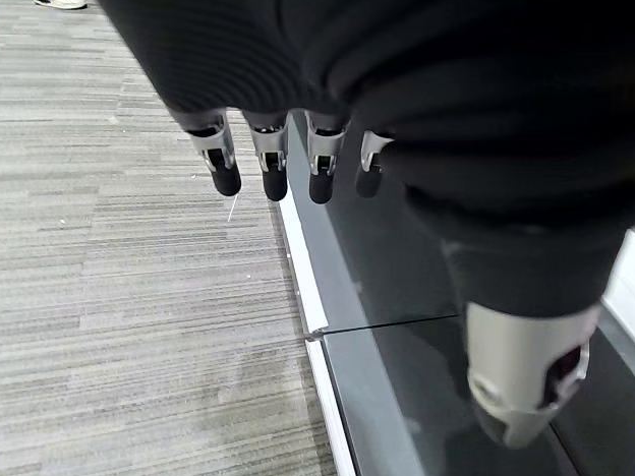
**Question:** Distance of pixel (190, 312) from camera < 40 cm?
**Answer:** No

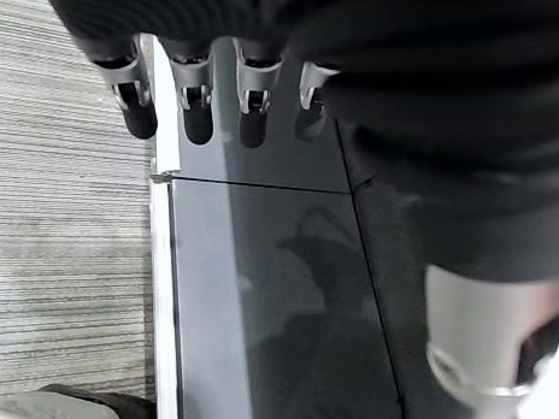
**Question:** Distance of pixel (84, 75) from camera < 40 cm?
**Answer:** No

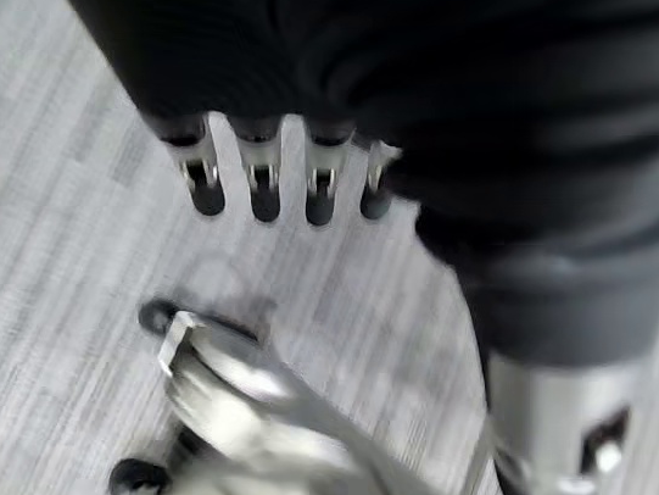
**Question:** Distance of pixel (132, 339) from camera < 30 cm?
**Answer:** No

